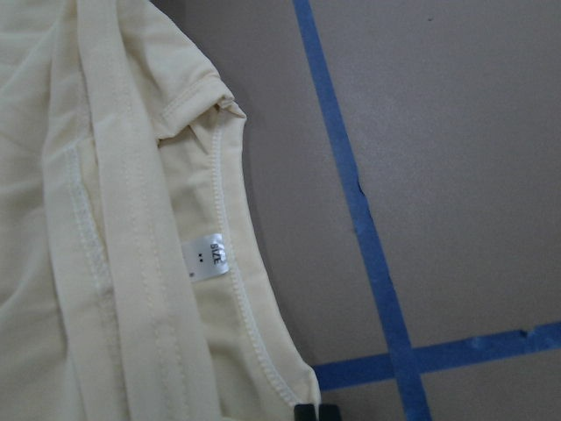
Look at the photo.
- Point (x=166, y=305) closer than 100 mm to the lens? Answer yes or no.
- No
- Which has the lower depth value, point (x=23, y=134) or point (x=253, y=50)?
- That would be point (x=23, y=134).
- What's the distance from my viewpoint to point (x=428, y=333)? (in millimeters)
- 169 mm from the camera.
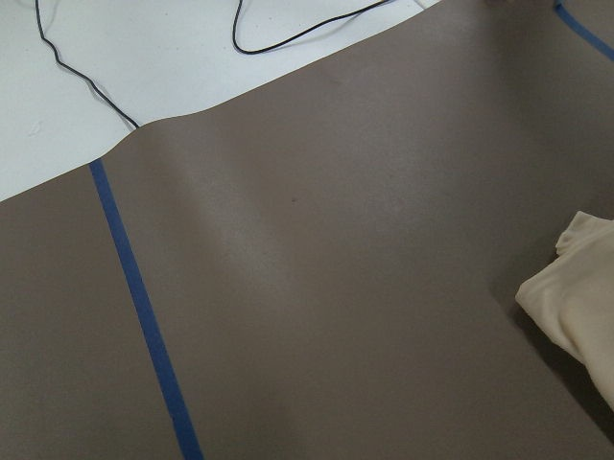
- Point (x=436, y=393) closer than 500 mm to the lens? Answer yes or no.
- Yes
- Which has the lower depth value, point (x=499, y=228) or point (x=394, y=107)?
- That would be point (x=499, y=228).
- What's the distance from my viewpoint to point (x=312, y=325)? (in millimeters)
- 271 mm from the camera.
